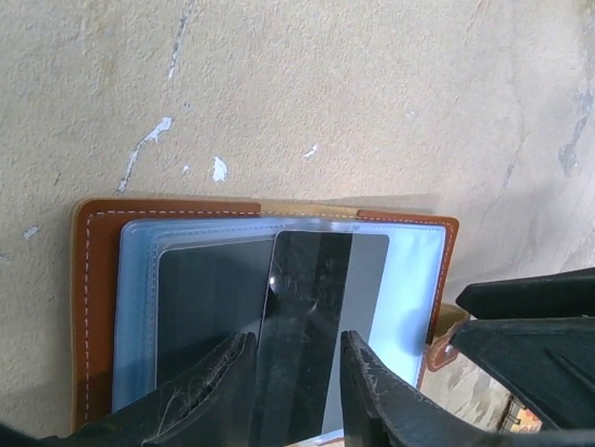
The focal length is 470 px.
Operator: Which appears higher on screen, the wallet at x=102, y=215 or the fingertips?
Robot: the wallet at x=102, y=215
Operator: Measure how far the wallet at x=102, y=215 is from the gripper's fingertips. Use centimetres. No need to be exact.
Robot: 7
